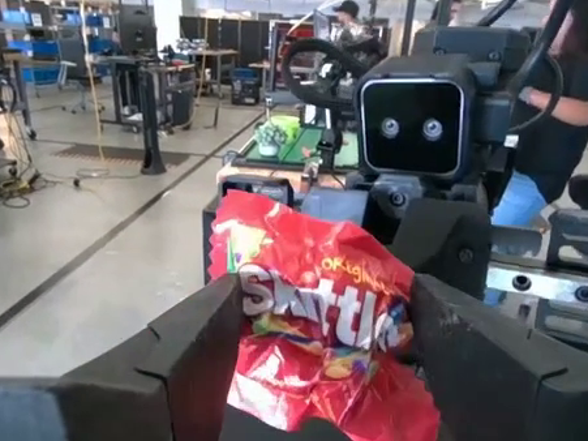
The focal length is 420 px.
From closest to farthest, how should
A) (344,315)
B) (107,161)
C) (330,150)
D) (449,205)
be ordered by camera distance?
(344,315), (449,205), (330,150), (107,161)

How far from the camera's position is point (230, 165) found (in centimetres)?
169.2

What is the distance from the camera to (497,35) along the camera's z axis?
0.22 meters

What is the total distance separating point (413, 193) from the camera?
0.601ft

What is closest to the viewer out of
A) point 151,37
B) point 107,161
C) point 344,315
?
point 344,315

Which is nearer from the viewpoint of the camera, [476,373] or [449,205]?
[476,373]

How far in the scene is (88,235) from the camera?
9.688 feet

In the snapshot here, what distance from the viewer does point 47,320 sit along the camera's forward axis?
2.09 meters

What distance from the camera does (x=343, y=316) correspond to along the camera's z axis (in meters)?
0.10

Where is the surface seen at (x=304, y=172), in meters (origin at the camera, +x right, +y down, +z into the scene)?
(0.039, -0.180, 1.609)

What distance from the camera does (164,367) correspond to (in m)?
0.06

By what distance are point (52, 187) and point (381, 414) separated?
168.92 inches

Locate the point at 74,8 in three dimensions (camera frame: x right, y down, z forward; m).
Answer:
(-2.819, -2.727, 5.380)

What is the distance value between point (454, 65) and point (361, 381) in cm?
13.6

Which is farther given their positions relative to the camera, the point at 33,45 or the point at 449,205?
the point at 33,45

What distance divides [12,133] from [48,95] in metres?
2.32

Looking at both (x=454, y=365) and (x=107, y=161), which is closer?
(x=454, y=365)

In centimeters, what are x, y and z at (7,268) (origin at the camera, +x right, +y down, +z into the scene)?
(-172.8, 28.7, 251.1)

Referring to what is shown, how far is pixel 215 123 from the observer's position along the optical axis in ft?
19.70

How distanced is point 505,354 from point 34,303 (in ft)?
8.52

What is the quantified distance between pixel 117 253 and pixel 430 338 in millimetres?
2901

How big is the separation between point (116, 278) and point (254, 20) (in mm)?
4736

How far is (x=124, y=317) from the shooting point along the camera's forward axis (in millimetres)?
2136
